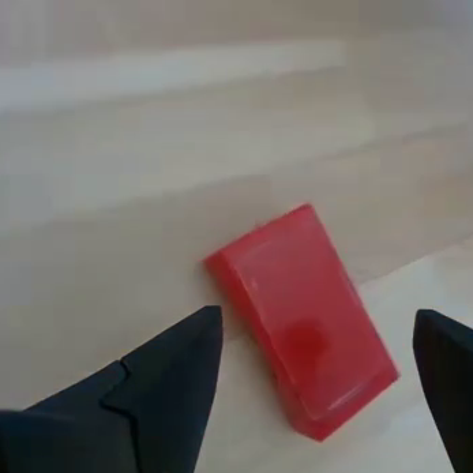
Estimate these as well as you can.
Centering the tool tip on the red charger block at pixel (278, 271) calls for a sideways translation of 0.4 inches left.
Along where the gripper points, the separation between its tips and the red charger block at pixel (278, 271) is 0.8 inches.
